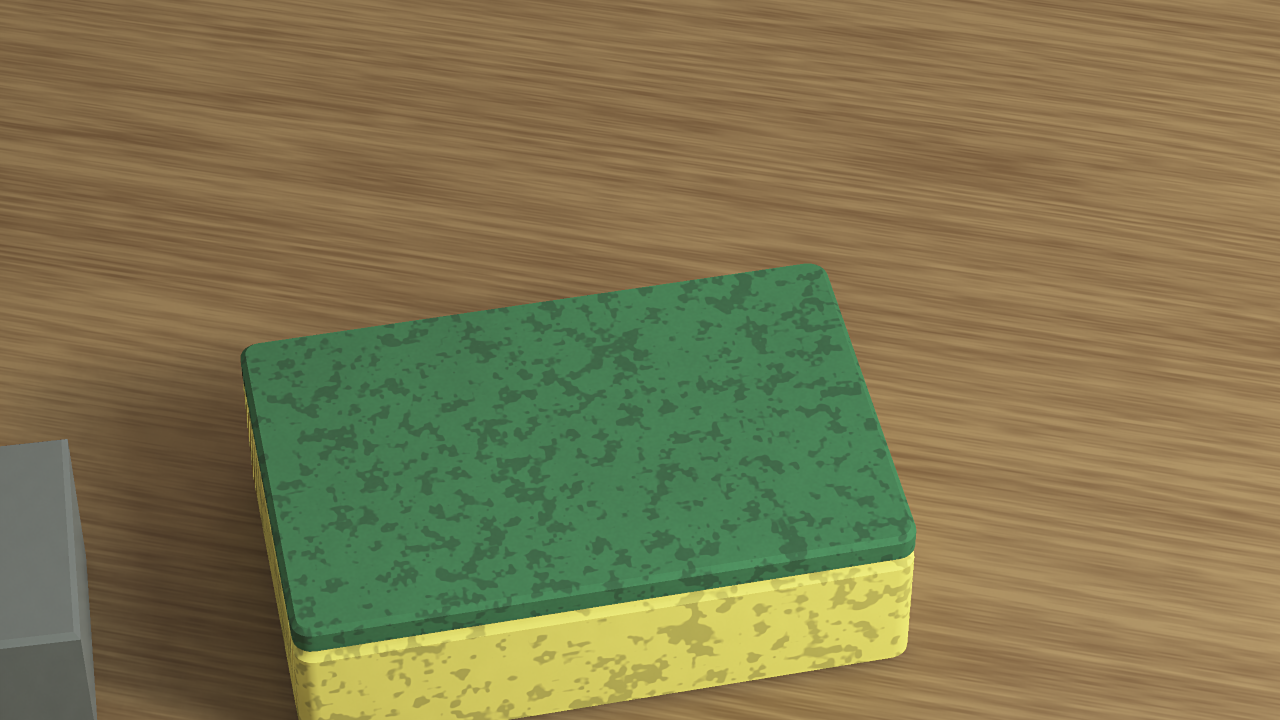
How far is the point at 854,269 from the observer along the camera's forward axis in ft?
2.450

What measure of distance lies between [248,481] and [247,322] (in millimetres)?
43

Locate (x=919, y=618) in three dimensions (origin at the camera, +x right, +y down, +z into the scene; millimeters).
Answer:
(51, 47, 682)

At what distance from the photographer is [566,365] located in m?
0.680

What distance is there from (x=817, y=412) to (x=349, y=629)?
9.6 centimetres

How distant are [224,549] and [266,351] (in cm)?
4.0

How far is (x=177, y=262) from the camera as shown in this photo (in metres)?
0.748

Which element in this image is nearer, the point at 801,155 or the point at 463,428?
the point at 463,428

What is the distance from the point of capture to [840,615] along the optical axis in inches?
26.05

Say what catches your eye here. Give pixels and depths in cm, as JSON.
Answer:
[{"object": "sponge", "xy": [577, 501], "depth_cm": 65.7}]

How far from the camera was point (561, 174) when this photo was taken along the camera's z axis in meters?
0.766

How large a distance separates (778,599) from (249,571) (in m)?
0.103

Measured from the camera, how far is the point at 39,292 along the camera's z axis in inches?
29.20

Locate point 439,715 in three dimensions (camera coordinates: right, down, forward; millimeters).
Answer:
(-35, 63, 658)

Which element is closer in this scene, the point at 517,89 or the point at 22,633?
the point at 22,633

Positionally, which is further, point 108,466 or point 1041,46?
point 1041,46

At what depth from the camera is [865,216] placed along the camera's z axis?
75.8 centimetres

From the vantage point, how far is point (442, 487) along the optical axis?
0.659 m
